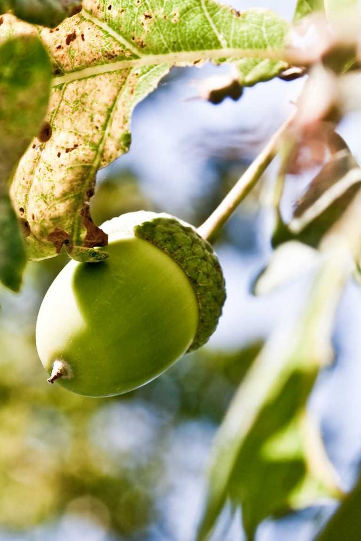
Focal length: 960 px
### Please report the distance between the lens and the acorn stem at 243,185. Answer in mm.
~116 mm

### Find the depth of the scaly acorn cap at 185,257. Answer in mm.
~114 mm

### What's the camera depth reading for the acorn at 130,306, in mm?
~101 mm

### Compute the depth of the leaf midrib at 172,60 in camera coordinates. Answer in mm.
~111 mm

